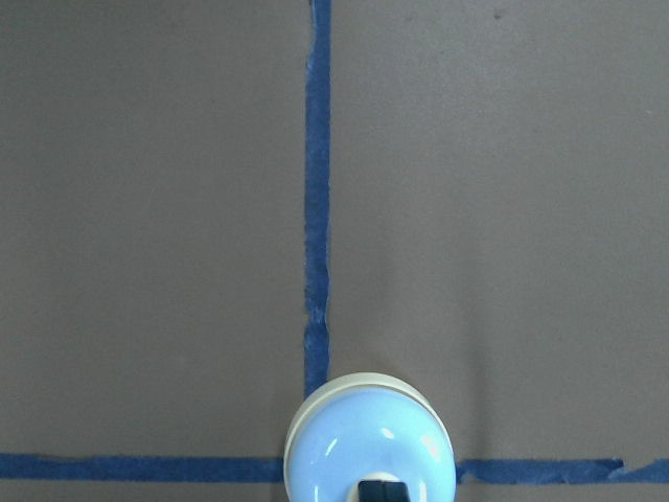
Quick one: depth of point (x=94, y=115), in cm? 19.3 centimetres
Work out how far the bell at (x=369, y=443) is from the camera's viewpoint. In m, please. 0.158 metres
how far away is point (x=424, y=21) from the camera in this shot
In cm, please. 19.8 centimetres
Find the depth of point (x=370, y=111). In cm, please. 19.6 centimetres
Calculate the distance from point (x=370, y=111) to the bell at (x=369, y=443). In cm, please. 12.6 centimetres
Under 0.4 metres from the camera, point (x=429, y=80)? Yes
